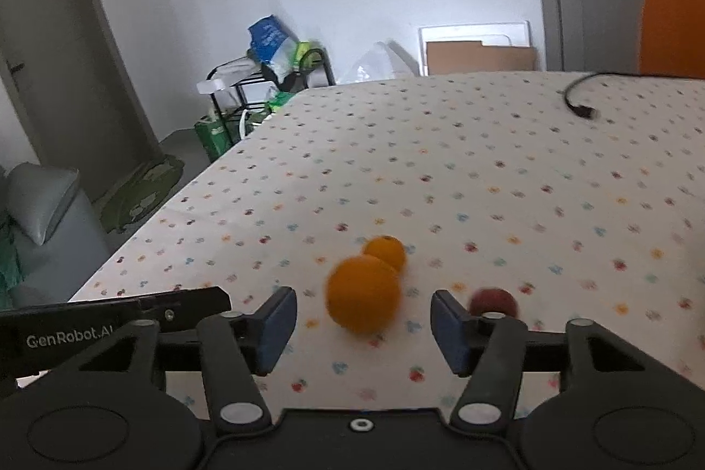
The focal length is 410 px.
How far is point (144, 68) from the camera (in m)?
2.308
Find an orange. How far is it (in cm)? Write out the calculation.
Position in the image: (363, 290)
Endpoints: (326, 294), (400, 294)
Apparent span = 400 - 326 = 74 px
True span: about 3.5 cm
Distance = focal length * true span / apparent span = 410 * 3.5 / 74 = 19.4 cm
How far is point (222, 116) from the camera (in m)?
2.069
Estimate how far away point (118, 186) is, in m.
2.286
